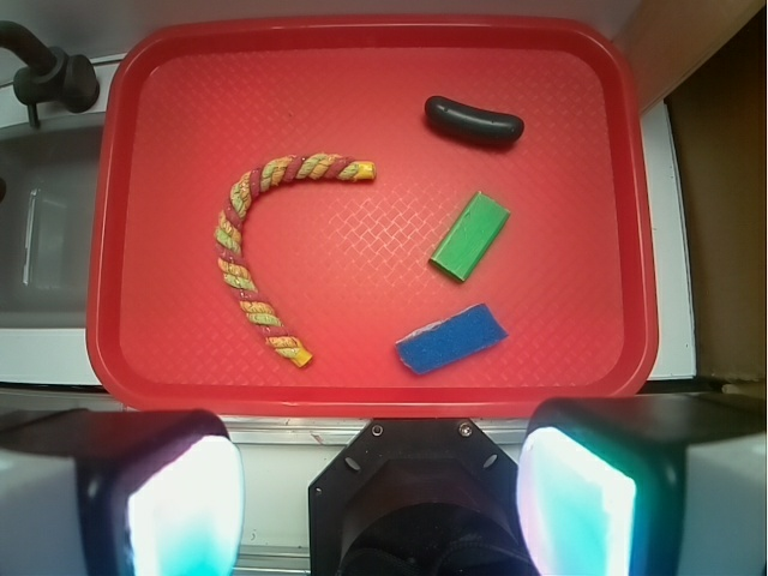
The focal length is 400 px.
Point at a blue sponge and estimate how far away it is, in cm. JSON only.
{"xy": [453, 339], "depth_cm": 27.3}
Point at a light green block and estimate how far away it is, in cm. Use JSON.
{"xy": [469, 237], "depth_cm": 28.0}
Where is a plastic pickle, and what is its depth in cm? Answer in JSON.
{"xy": [475, 123], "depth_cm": 28.7}
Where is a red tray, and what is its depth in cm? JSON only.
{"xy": [360, 27], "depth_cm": 30.0}
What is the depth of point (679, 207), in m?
0.298
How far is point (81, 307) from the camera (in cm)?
29.6
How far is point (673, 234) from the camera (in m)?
0.296
